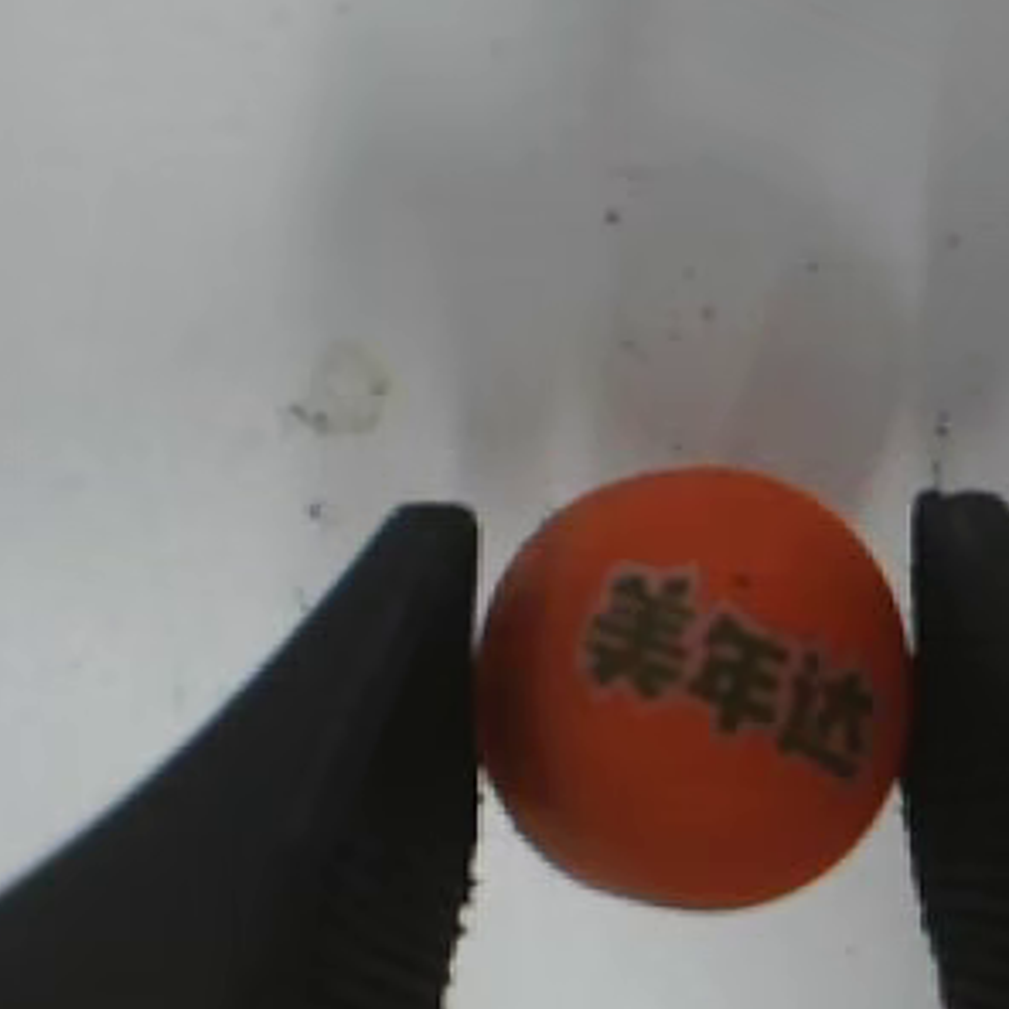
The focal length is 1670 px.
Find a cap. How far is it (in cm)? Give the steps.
Pixel: (700, 686)
Edges: (693, 468), (693, 908)
Apparent span = 908 - 468 = 440 px
Physical span ≈ 2.8 cm
Depth = focal length · physical span / apparent span = 1670 · 2.8 / 440 = 10.6 cm
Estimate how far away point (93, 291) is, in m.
0.131
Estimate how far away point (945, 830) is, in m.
0.109
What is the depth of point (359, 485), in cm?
13.5
